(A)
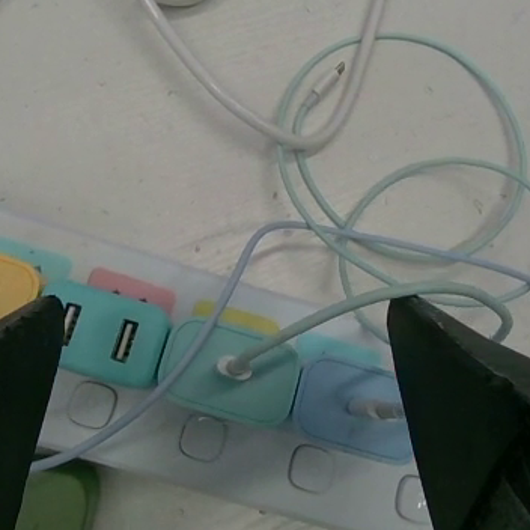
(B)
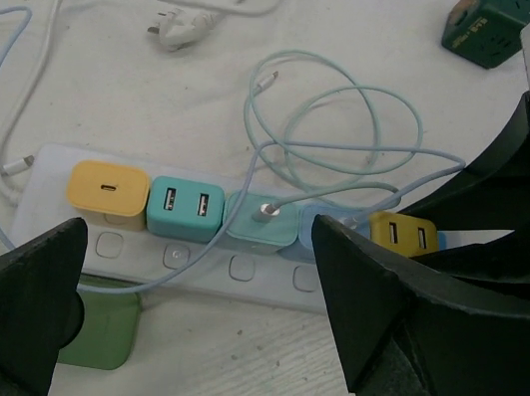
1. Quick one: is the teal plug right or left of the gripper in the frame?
left
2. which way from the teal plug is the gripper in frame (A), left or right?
right
